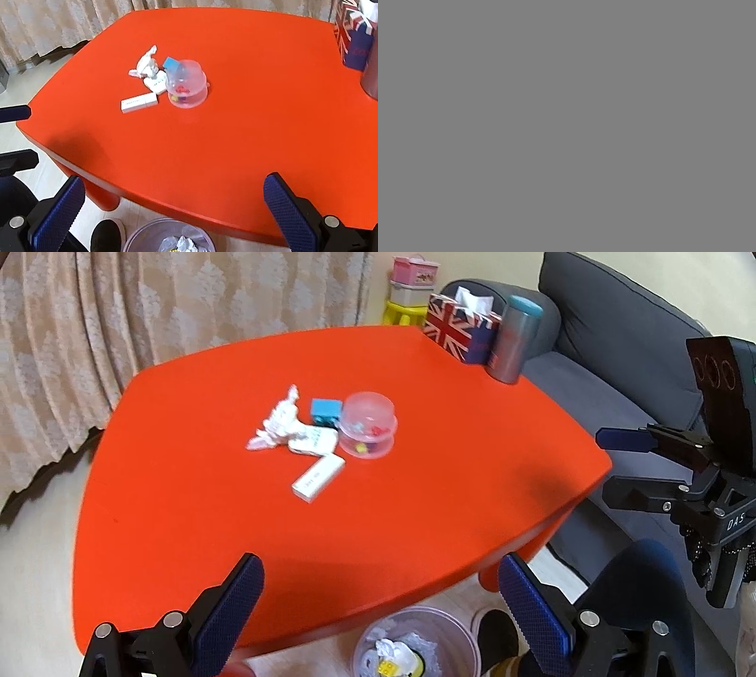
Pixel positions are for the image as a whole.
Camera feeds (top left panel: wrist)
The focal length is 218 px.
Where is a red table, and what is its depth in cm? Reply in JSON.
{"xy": [279, 116], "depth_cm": 26.8}
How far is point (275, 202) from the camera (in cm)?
9.5
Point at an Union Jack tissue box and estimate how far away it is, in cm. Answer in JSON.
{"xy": [348, 35], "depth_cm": 27.2}
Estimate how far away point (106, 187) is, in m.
0.273
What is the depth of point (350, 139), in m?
0.215
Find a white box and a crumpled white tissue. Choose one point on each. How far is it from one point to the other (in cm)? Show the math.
White box: at (138, 102), depth ≈ 32.8 cm
Crumpled white tissue: at (147, 62), depth ≈ 34.8 cm
Offset across the image ≈ 6.8 cm
Depth offset = 34.8 - 32.8 = 2.0 cm
Distance = sqrt(offset across the image^2 + depth offset^2) = sqrt(6.8^2 + 2.0^2) = 7.1 cm
